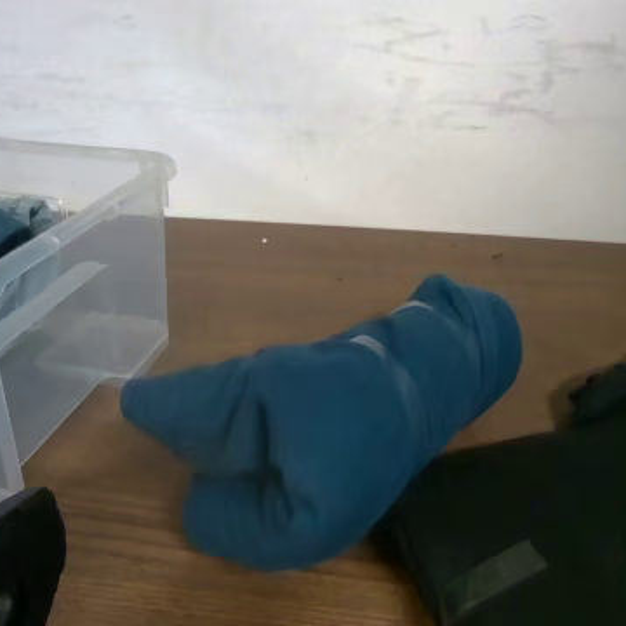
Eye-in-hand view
> If the gripper needs to retreat from the grey strip located at (515, 564), does it go left or right from the camera's viewpoint?
A: right
B: left
B: left
> Which way should the wrist camera pan, right or left, to bring the grey strip located at (515, 564) to the middle of the image?
A: right
B: left
A: right
